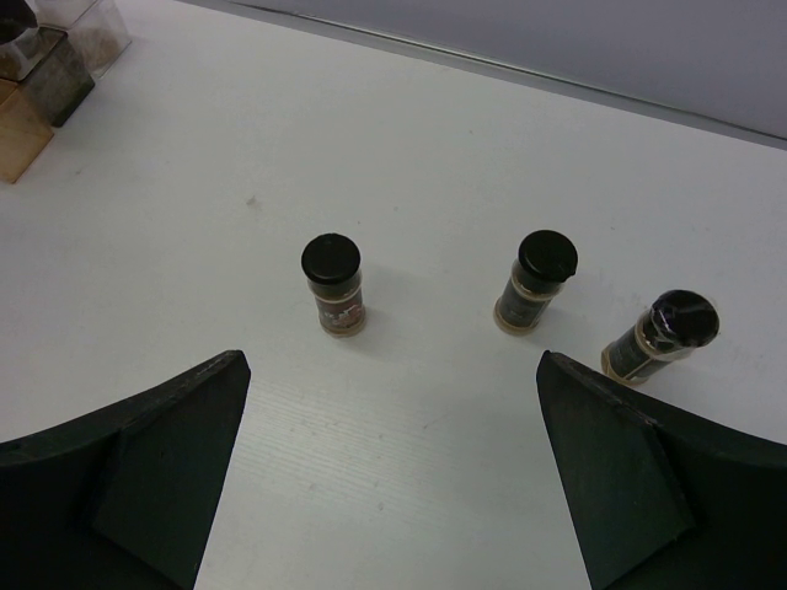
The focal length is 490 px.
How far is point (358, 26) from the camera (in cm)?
61.3
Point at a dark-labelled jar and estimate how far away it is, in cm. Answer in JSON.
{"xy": [679, 325], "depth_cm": 30.7}
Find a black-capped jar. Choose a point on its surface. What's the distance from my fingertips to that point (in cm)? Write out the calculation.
Where the fingertips would meet: pixel (389, 361), depth: about 14.9 cm
Black-capped jar: pixel (332, 255), depth: about 33.2 cm
Ahead = object depth - fingertip depth = 33.2 - 14.9 = 18.3 cm
Right of the fingertips: about -3.9 cm
Down from the fingertips: about -4.7 cm
Distance = sqrt(ahead^2 + right^2 + down^2) = sqrt(18.3^2 + (-3.9)^2 + (-4.7)^2) = 19.3 cm
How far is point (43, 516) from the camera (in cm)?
6.5
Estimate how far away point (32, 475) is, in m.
0.063
